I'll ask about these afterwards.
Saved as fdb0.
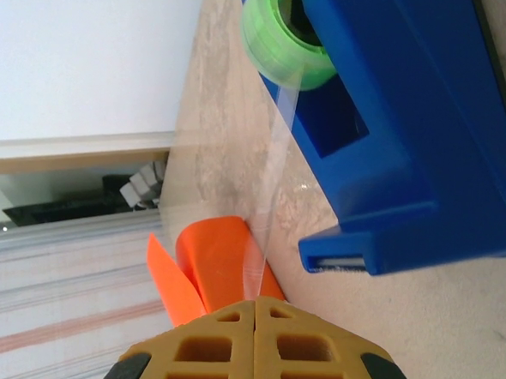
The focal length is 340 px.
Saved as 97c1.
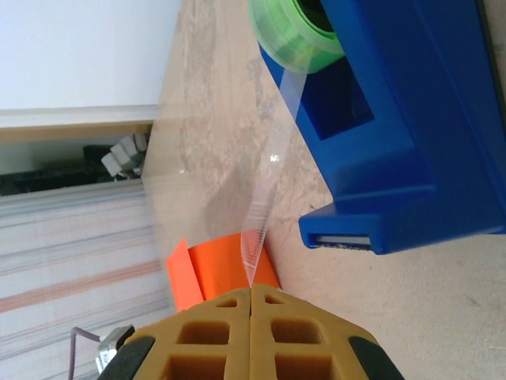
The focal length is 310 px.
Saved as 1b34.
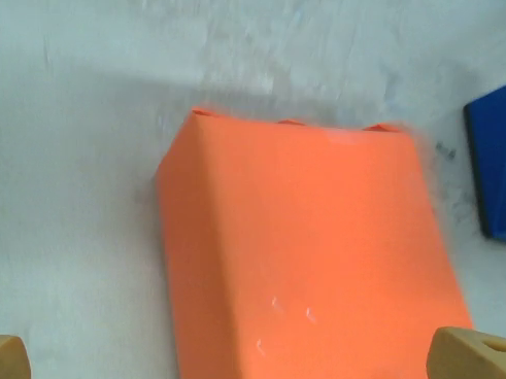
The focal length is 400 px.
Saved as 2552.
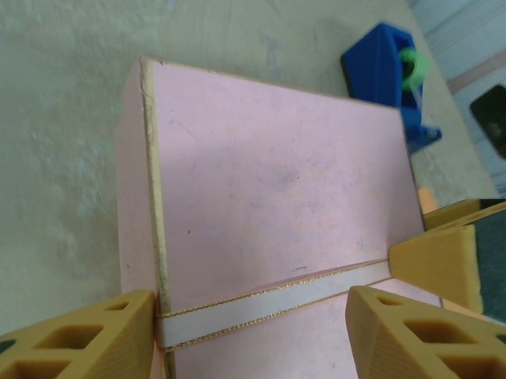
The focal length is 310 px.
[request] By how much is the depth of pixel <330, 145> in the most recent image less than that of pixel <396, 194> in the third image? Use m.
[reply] 0.080 meters.
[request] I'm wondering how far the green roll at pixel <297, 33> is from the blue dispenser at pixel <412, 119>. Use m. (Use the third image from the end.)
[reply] 0.046 meters.
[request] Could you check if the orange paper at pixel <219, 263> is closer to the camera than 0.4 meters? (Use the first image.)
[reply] Yes.
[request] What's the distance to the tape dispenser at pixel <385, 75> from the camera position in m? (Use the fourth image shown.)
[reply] 0.353 meters.
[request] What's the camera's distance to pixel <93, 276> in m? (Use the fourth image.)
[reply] 0.198 meters.
